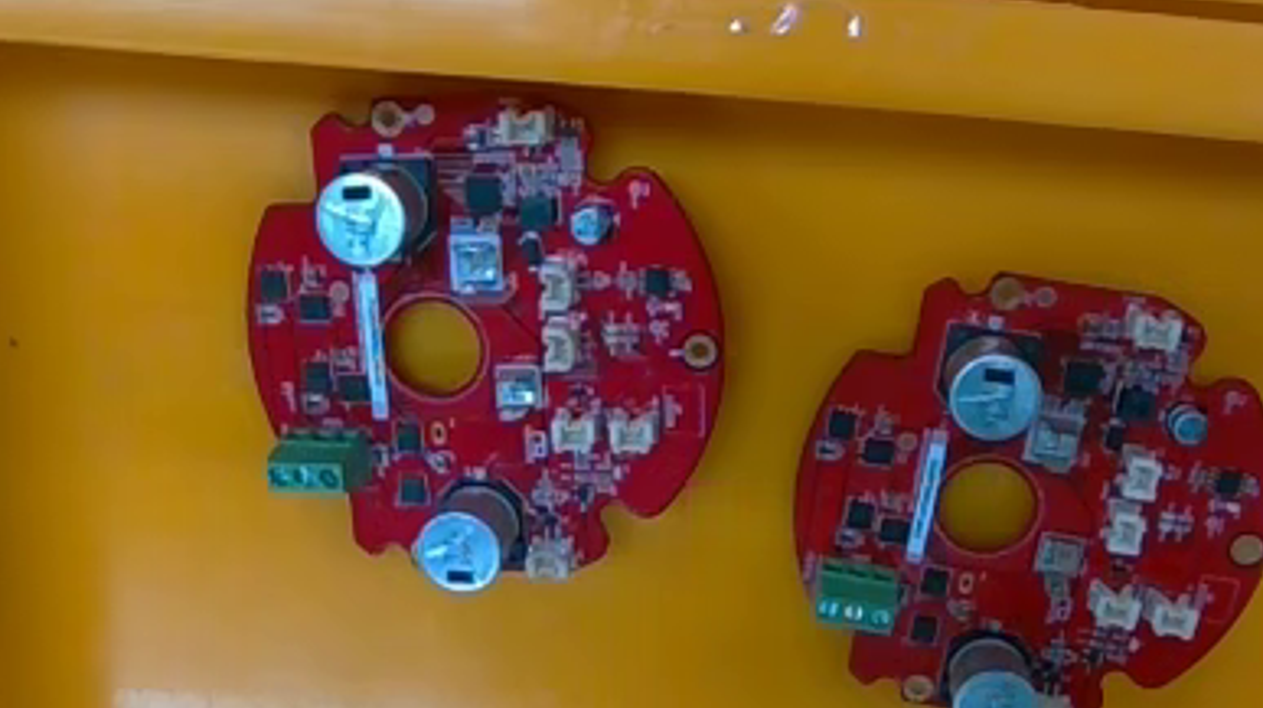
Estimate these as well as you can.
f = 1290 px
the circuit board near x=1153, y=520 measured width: 91 millimeters
